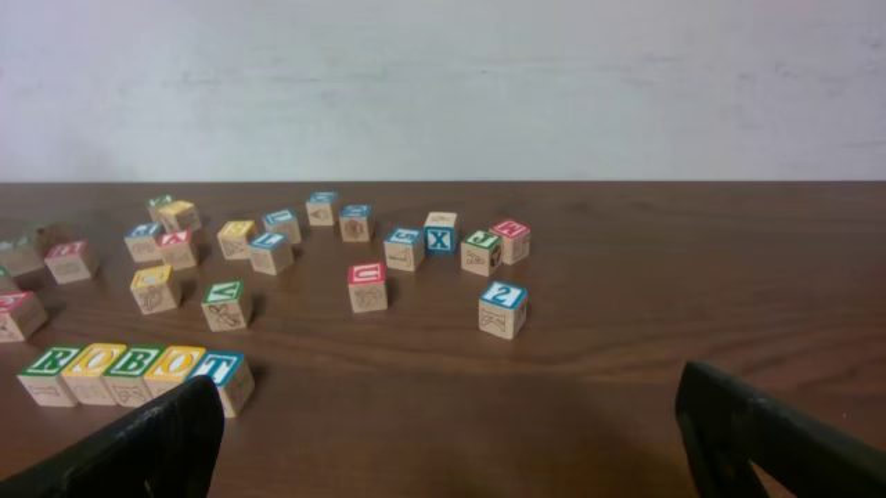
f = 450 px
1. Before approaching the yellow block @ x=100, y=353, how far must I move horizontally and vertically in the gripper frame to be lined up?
left: 23.9 cm; down: 12.7 cm
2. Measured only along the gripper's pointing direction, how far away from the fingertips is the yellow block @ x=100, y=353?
18.0 cm
